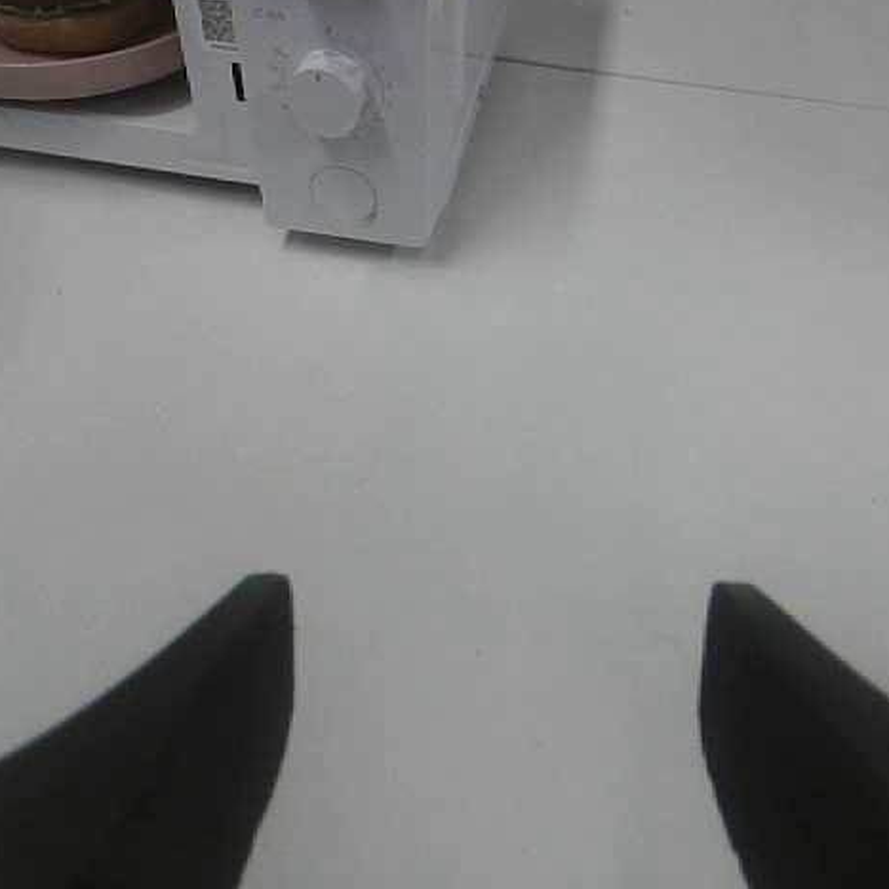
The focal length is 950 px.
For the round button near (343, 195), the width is 3.3 centimetres.
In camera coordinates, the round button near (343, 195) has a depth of 49.2 centimetres.
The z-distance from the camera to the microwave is 43.3 centimetres.
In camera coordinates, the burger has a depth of 49.6 centimetres.
